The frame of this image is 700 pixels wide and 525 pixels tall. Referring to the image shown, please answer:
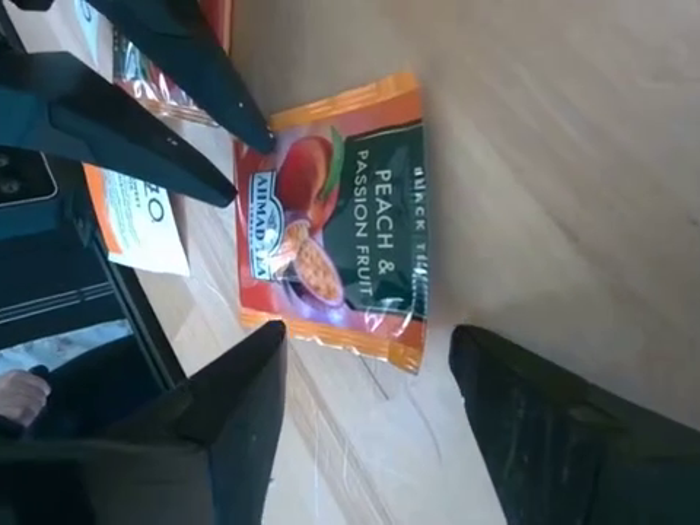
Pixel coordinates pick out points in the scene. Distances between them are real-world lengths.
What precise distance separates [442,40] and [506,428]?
0.232 ft

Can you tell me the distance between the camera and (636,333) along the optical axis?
80mm

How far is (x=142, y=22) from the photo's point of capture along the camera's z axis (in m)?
0.114

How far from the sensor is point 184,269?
183mm

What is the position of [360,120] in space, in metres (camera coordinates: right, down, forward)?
(0.002, -0.032, 0.106)

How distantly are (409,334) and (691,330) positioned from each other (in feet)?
0.176

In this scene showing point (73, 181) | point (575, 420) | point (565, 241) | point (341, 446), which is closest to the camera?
point (575, 420)

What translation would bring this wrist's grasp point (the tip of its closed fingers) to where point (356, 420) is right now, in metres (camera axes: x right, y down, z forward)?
(-0.006, 0.026, 0.023)

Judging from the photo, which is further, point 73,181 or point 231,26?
point 73,181

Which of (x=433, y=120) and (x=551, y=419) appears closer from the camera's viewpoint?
(x=551, y=419)

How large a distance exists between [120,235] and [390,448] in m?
0.146

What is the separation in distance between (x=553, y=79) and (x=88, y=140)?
0.114 m

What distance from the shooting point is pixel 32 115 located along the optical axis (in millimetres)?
118

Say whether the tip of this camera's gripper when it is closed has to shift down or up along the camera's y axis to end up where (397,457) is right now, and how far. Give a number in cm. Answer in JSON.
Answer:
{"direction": "down", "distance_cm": 3.3}

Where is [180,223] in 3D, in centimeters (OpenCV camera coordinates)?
(-6.5, -1.5, 18.0)

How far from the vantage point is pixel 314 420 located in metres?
0.146

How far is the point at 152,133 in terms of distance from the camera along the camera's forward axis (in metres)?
0.138

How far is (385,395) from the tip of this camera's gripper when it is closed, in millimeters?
20

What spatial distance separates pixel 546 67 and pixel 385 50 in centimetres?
3.4

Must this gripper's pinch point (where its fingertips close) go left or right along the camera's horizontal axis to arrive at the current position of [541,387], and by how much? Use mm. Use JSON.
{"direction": "right", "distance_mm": 21}

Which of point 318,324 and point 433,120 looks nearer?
point 433,120

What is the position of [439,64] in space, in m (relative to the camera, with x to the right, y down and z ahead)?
(0.017, -0.037, 0.090)

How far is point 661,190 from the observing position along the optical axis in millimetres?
72

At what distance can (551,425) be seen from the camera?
6.8 cm

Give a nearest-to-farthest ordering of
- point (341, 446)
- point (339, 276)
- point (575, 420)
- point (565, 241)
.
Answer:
point (575, 420) < point (565, 241) < point (339, 276) < point (341, 446)

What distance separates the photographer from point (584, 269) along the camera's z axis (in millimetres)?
83
